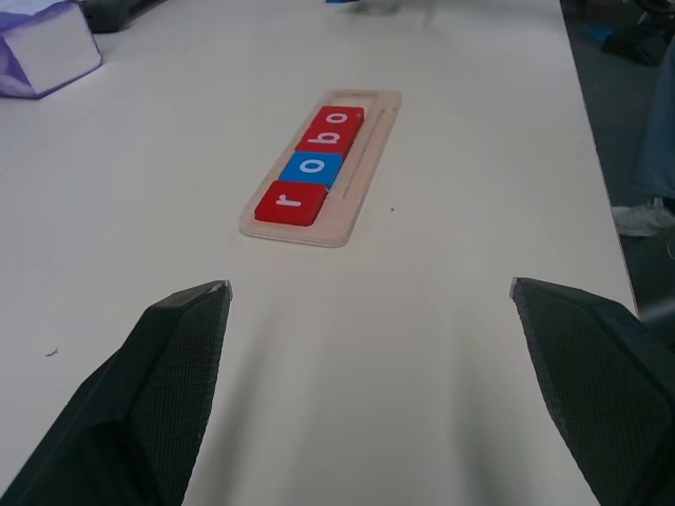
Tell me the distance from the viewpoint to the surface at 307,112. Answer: ~31.5cm.
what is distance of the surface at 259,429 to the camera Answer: ~14.7cm.
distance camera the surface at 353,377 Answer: ~15.9cm.
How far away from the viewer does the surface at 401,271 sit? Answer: ~19.6cm.
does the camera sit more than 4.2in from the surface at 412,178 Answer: Yes.
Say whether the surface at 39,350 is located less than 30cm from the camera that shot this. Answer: Yes.
